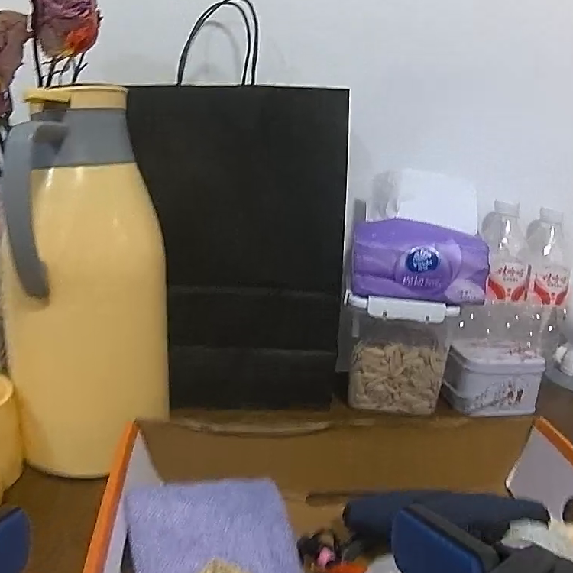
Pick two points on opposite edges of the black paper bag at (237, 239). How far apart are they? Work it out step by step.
Physical size: about 32.5 cm
Edges: (236, 406), (238, 85)
Apparent size = sqrt((238 - 236)^2 + (406 - 85)^2) = 321 px
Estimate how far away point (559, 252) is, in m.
0.611
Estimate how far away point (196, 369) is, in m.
0.590
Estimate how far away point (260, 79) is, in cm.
58.3
